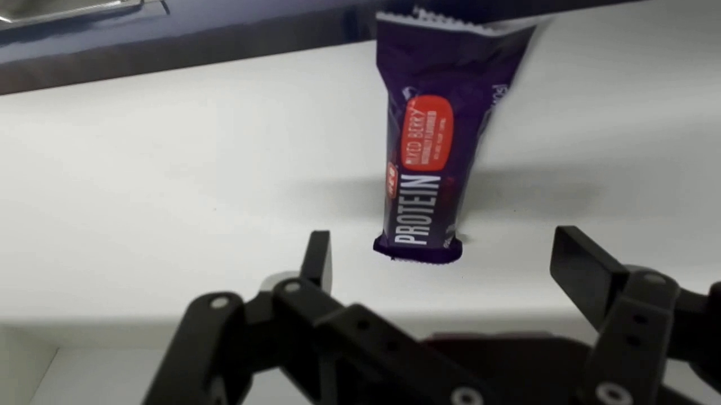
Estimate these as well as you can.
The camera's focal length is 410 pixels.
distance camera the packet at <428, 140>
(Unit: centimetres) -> approx. 16.8 cm
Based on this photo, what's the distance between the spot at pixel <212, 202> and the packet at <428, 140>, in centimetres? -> approx. 13.2 cm
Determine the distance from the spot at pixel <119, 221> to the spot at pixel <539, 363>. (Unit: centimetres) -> approx. 25.3 cm
